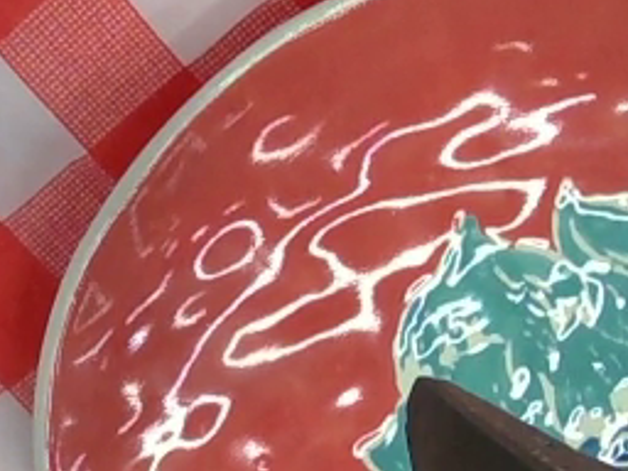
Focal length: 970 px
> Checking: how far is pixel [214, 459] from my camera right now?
Around 23.8 centimetres.
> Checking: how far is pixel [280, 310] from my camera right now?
Around 23.2 centimetres.
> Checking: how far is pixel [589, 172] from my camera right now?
Around 23.8 centimetres.
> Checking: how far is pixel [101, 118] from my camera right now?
Around 21.4 centimetres.
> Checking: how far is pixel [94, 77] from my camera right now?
Around 21.0 centimetres.
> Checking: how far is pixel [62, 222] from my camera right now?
Around 22.0 centimetres.
